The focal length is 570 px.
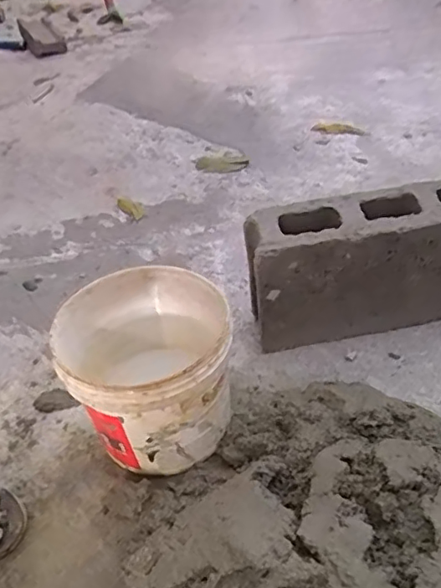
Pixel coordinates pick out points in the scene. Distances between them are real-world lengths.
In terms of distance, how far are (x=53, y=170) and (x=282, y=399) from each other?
873 millimetres

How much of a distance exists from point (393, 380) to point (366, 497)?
29.8cm

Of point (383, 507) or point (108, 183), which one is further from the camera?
point (108, 183)

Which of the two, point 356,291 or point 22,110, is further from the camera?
point 22,110

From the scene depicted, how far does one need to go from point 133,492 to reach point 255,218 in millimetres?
387

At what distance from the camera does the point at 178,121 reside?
1560 mm

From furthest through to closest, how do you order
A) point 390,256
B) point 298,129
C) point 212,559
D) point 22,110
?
point 22,110 > point 298,129 > point 390,256 > point 212,559

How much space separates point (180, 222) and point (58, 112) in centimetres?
67.9

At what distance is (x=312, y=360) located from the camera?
0.83 m

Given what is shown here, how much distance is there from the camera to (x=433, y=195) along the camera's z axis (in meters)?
0.77

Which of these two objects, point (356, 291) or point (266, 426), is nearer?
point (266, 426)

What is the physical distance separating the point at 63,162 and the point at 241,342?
2.402ft

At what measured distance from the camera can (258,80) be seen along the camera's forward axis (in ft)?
5.49

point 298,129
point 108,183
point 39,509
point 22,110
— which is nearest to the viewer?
point 39,509

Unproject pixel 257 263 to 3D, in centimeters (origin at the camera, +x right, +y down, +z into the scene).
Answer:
(4.9, -3.8, 73.7)

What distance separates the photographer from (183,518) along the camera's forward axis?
566mm

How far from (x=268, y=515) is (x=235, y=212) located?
2.490 ft

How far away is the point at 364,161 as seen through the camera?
130.0 centimetres

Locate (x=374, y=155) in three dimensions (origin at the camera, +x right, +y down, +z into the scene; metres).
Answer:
(0.359, -0.318, 1.315)

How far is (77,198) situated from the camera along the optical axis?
4.116 feet

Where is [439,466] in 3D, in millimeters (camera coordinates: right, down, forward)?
(210, 164, 515)

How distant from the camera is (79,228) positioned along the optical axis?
1169 millimetres

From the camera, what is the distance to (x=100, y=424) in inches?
26.02
